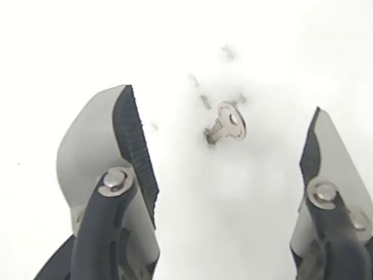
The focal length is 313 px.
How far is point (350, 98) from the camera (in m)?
0.16
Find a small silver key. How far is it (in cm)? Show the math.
Position in the image: (227, 122)
Endpoints: (219, 104), (226, 137)
Span in pixels = sqrt((226 - 219)**2 + (137 - 104)**2) = 34 px
Real span ~ 1.8 cm
Distance from the camera = focal length * real span / span in pixels = 313 * 1.8 / 34 = 16.6 cm
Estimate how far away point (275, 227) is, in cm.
15.7
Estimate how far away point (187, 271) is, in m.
0.16
